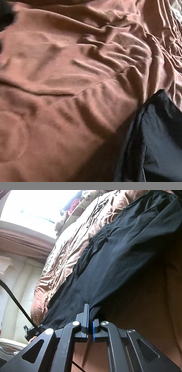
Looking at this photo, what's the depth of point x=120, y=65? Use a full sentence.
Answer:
From the viewpoint of this photo, point x=120, y=65 is 28.6cm away.
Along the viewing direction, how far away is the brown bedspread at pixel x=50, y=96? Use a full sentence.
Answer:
Seen from the camera, the brown bedspread at pixel x=50, y=96 lies at a depth of 18.6cm.
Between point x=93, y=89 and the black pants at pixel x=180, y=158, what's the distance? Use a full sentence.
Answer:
Measured point to point, point x=93, y=89 and the black pants at pixel x=180, y=158 are 15.1cm apart.
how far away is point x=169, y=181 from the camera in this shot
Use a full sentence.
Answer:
Seen from the camera, point x=169, y=181 lies at a depth of 13.5cm.
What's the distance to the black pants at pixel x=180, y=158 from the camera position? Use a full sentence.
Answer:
The scene depth at the black pants at pixel x=180, y=158 is 15.9cm.
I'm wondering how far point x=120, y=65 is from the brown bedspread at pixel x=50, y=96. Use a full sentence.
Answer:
The real-world distance between the brown bedspread at pixel x=50, y=96 and point x=120, y=65 is approximately 15.2cm.
